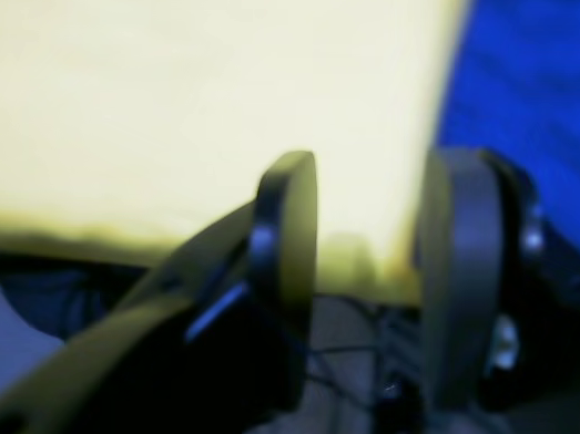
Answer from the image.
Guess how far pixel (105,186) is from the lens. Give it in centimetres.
15.7
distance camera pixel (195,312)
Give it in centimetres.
8.3
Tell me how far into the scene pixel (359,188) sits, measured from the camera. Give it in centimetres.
15.4
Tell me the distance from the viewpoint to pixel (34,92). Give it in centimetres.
15.9
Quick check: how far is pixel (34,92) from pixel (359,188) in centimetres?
8.2
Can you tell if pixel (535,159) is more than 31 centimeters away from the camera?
no
